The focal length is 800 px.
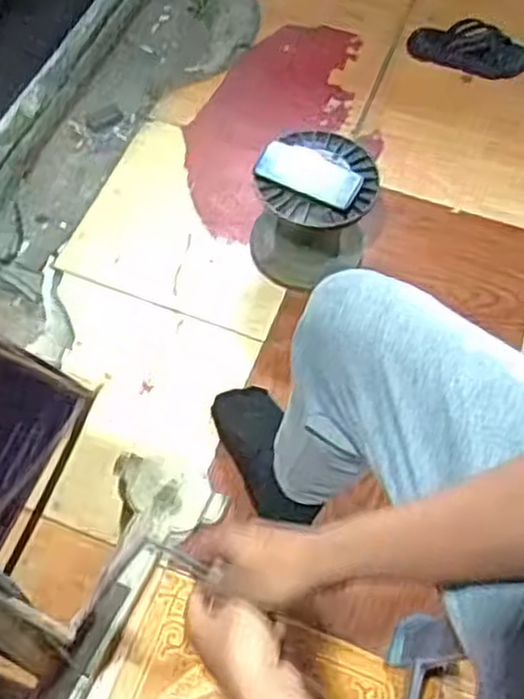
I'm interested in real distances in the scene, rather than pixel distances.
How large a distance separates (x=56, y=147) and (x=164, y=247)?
1.071 feet

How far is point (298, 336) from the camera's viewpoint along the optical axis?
78.5 cm

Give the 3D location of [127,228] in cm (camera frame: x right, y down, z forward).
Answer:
(-24.3, -21.9, 141.7)

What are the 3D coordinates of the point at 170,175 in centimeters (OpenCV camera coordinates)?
(-17.6, -33.5, 150.7)

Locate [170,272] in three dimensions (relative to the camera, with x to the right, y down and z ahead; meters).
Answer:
(-0.160, -0.134, 1.373)

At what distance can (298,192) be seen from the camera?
1.230m

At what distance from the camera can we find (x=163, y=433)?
1.227 m

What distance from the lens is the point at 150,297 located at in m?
1.342

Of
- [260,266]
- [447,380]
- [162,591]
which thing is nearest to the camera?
[447,380]

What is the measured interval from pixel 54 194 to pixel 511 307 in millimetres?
852

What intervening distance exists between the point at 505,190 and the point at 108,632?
3.303 feet

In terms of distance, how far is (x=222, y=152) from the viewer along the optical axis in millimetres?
1560

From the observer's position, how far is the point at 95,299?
1.345 m

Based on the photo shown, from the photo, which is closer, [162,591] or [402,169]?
[162,591]

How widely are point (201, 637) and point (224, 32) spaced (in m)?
1.400

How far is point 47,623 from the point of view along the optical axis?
584mm

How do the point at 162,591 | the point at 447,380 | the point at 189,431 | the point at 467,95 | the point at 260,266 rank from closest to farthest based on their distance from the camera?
the point at 447,380, the point at 162,591, the point at 189,431, the point at 260,266, the point at 467,95

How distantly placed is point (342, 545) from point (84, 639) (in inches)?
23.70

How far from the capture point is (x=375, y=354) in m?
0.695

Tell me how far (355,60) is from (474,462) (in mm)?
1225

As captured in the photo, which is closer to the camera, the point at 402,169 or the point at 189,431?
the point at 189,431

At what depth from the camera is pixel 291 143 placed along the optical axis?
1.230 metres

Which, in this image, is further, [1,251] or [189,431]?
[1,251]
